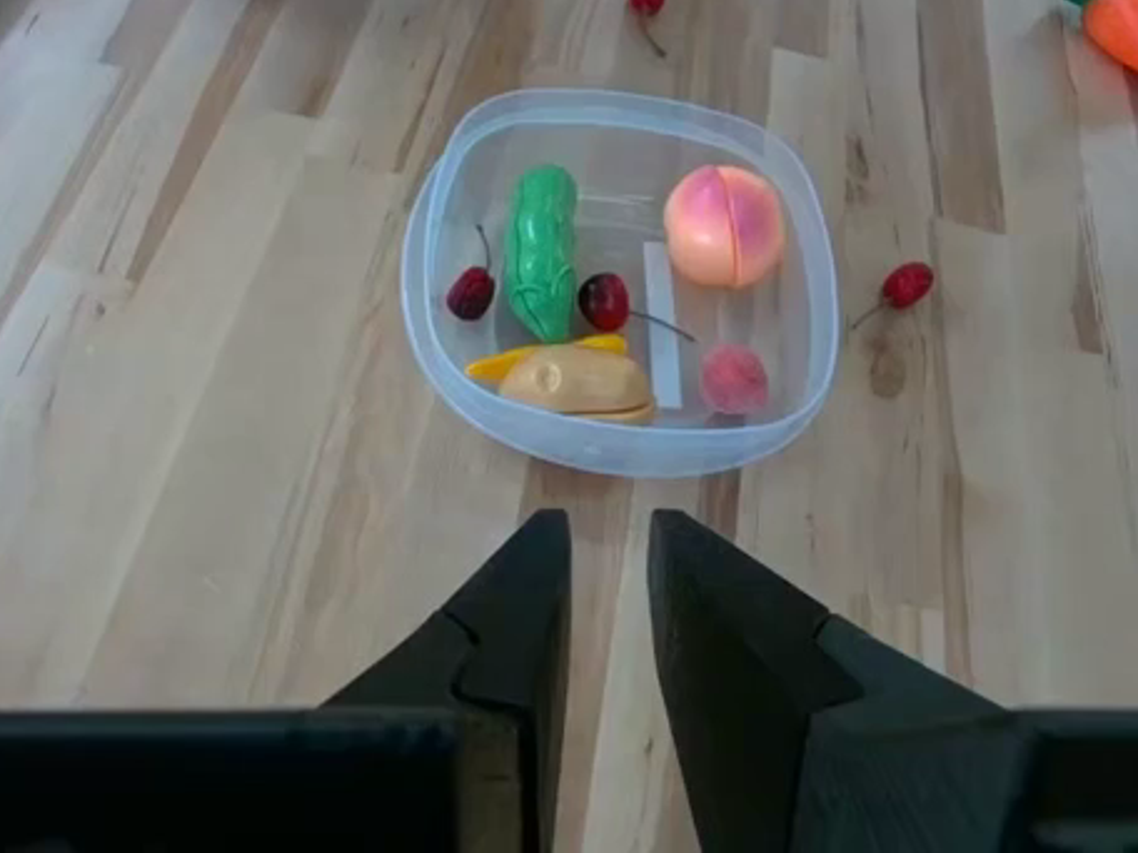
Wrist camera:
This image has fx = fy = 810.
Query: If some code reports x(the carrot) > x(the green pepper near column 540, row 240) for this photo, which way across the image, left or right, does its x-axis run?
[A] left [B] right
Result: B
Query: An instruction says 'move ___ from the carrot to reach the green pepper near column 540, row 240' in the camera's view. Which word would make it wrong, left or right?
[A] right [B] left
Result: A
